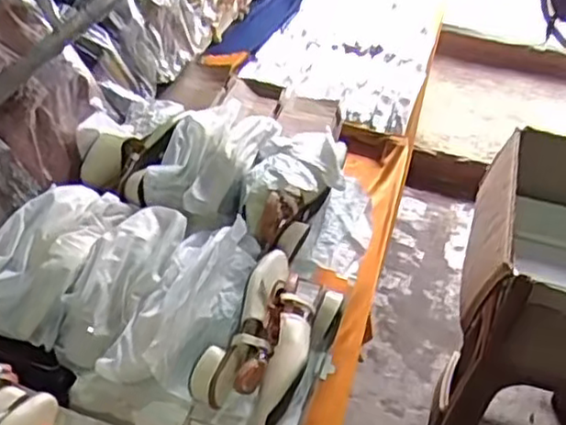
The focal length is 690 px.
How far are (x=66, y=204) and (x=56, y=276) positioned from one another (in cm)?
13.3

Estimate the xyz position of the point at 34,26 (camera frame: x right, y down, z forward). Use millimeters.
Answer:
(-363, -272, 988)

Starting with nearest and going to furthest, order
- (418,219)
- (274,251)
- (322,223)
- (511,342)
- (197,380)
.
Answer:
1. (197,380)
2. (274,251)
3. (322,223)
4. (511,342)
5. (418,219)

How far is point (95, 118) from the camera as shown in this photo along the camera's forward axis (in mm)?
1035

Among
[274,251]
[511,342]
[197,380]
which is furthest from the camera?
[511,342]

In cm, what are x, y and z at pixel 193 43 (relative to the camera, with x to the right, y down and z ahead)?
(-19.4, -36.3, 147.2)

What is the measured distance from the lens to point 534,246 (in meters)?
1.456

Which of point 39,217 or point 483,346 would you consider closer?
point 39,217

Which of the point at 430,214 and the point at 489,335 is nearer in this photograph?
the point at 489,335

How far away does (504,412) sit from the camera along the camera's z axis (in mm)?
1919

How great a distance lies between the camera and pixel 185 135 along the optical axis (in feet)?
3.595

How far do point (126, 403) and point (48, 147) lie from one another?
40.5cm

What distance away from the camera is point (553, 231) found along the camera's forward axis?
1501 millimetres

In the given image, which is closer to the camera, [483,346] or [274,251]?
[274,251]

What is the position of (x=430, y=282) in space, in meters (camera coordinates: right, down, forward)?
(0.472, 0.224, 2.226)

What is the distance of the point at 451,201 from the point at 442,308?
0.578 metres

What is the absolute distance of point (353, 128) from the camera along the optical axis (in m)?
1.487

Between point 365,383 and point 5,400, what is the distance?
124.9 centimetres

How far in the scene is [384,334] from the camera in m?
1.984

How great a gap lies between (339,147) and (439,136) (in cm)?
168.8

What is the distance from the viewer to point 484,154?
107.77 inches

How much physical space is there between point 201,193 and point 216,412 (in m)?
0.343

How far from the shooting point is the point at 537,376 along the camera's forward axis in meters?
1.239
